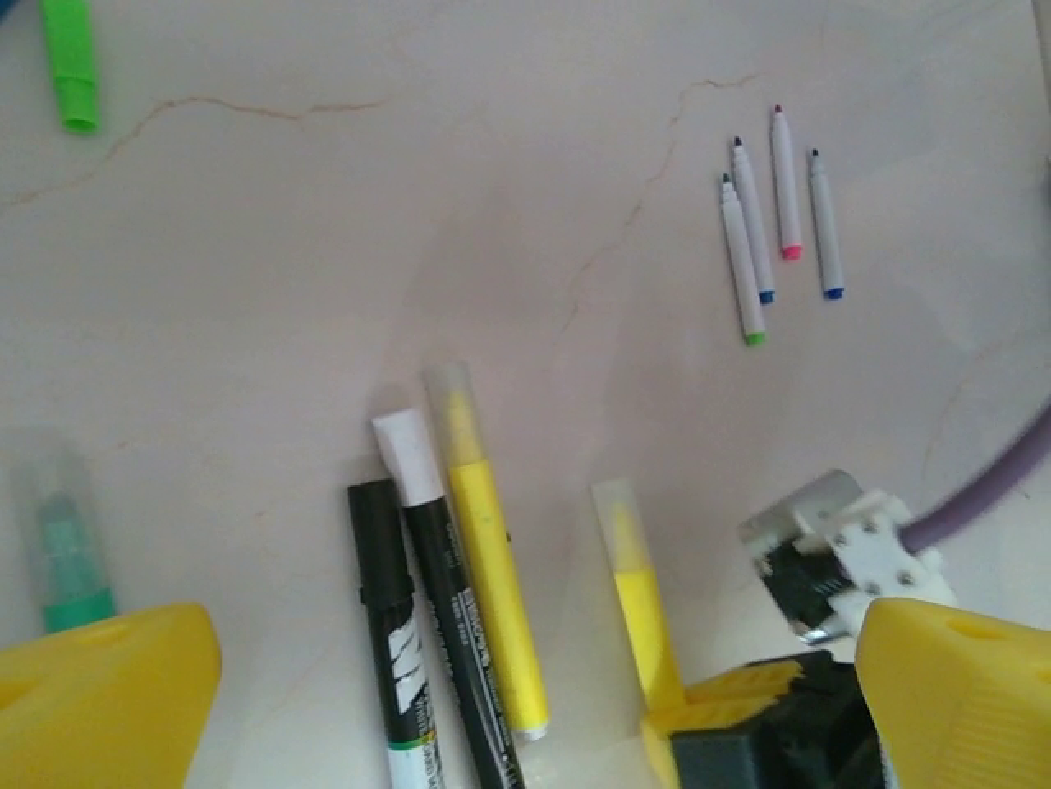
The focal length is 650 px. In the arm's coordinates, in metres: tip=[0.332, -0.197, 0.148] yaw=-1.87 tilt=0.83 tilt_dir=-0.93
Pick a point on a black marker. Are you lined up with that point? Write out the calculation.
Black marker: pixel (406, 451)
Spot straight below the gripper: (311, 573)
Offset right in the picture ≈ 0.025 m
Offset up in the picture ≈ 0.038 m
Picture right, in the arm's axes = (cos(yaw), sin(yaw)) = (cos(-1.87), sin(-1.87)) = (-0.295, -0.956)
Picture up, in the arm's axes = (-sin(yaw), cos(yaw)) = (0.956, -0.295)
Move = offset right × picture right + offset up × picture up = 0.025 × (-0.295, -0.956) + 0.038 × (0.956, -0.295) = (0.029, -0.035) m
Target = tip + move = (0.332, -0.197) + (0.029, -0.035) = (0.361, -0.232) m
Length of the move = √(0.029² + (-0.035)²) = 0.045 m
Lined up (within 0.02 m)? 0.045 ≥ 0.02, so no
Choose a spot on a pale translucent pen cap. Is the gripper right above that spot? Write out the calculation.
Pale translucent pen cap: pixel (614, 500)
Spot straight below the gripper: (311, 573)
Offset right in the picture ≈ 0.120 m
Offset up in the picture ≈ 0.024 m
Picture right, in the arm's axes = (cos(yaw), sin(yaw)) = (cos(-1.87), sin(-1.87)) = (-0.295, -0.956)
Picture up, in the arm's axes = (-sin(yaw), cos(yaw)) = (0.956, -0.295)
Move = offset right × picture right + offset up × picture up = 0.120 × (-0.295, -0.956) + 0.024 × (0.956, -0.295) = (-0.012, -0.122) m
Target = tip + move = (0.332, -0.197) + (-0.012, -0.122) = (0.320, -0.319) m
Length of the move = √((-0.012)² + (-0.122)²) = 0.123 m
Lined up (within 0.02 m)? 0.123 ≥ 0.02, so no
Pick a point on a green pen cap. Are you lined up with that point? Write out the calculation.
Green pen cap: pixel (78, 50)
Spot straight below the gripper: (311, 573)
Offset right in the picture ≈ -0.075 m
Offset up in the picture ≈ 0.144 m
Picture right, in the arm's axes = (cos(yaw), sin(yaw)) = (cos(-1.87), sin(-1.87)) = (-0.295, -0.956)
Picture up, in the arm's axes = (-sin(yaw), cos(yaw)) = (0.956, -0.295)
Move = offset right × picture right + offset up × picture up = -0.075 × (-0.295, -0.956) + 0.144 × (0.956, -0.295) = (0.160, 0.029) m
Target = tip + move = (0.332, -0.197) + (0.160, 0.029) = (0.492, -0.168) m
Length of the move = √(0.160² + 0.029²) = 0.163 m
Lined up (within 0.02 m)? 0.163 ≥ 0.02, so no
